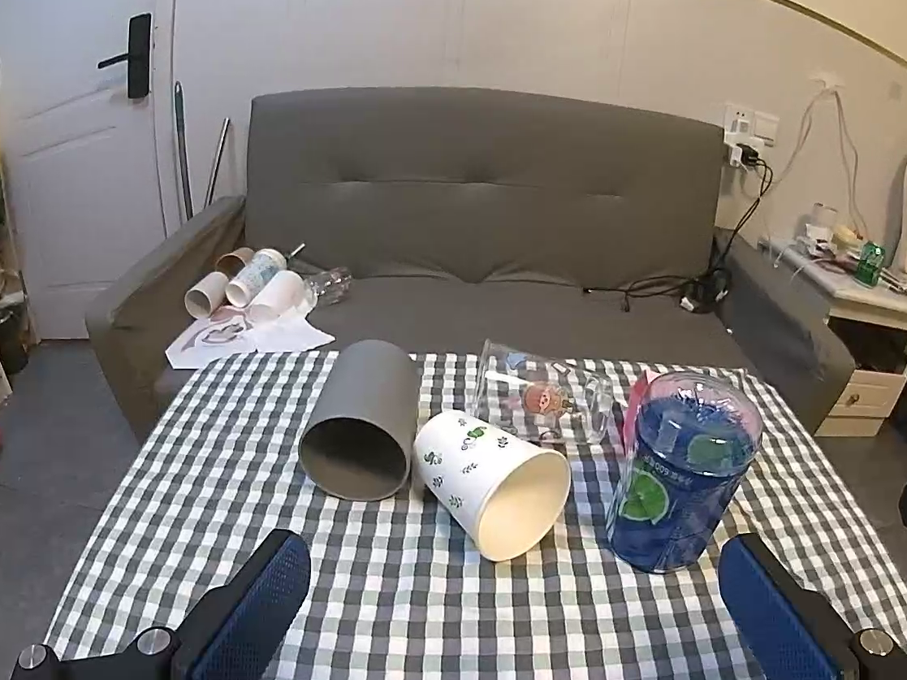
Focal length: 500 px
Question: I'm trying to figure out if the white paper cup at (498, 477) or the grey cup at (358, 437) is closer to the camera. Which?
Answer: white paper cup

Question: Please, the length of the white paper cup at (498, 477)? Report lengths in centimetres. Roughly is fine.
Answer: 10

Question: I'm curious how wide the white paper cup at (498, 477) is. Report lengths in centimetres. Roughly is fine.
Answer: 6

